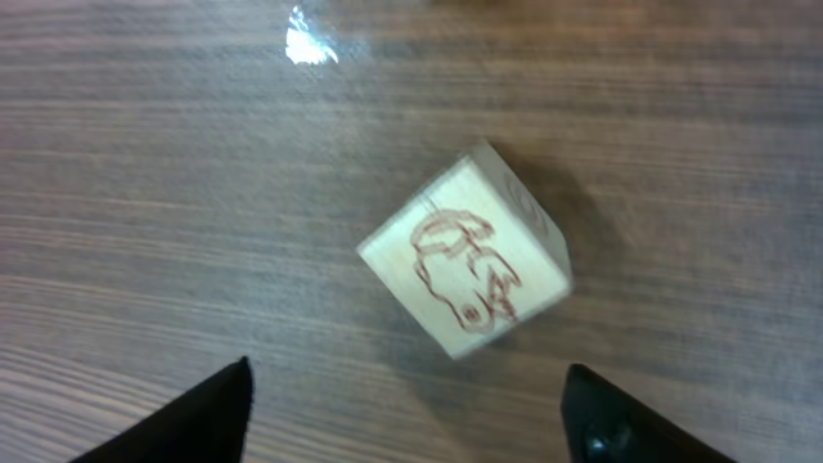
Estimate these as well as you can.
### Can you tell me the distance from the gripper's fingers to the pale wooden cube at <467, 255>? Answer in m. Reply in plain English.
Straight-line range from the fingertips to the pale wooden cube at <467, 255>: 0.037 meters.

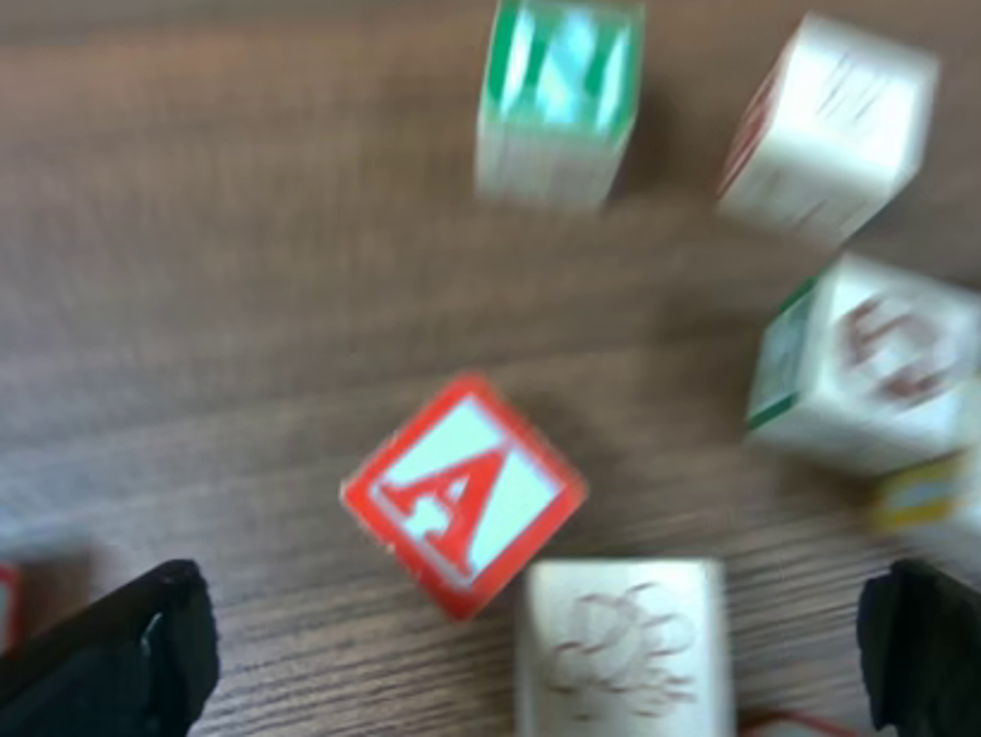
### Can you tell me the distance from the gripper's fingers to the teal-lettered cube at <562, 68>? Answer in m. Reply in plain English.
Straight-line range from the fingertips to the teal-lettered cube at <562, 68>: 0.112 meters.

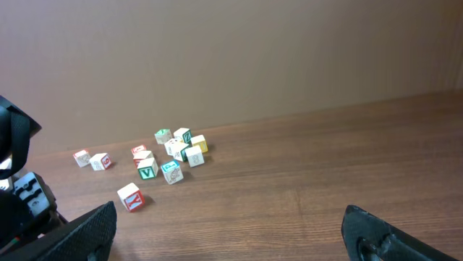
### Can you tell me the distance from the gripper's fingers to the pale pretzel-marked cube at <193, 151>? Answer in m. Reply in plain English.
Straight-line range from the fingertips to the pale pretzel-marked cube at <193, 151>: 0.389 meters.

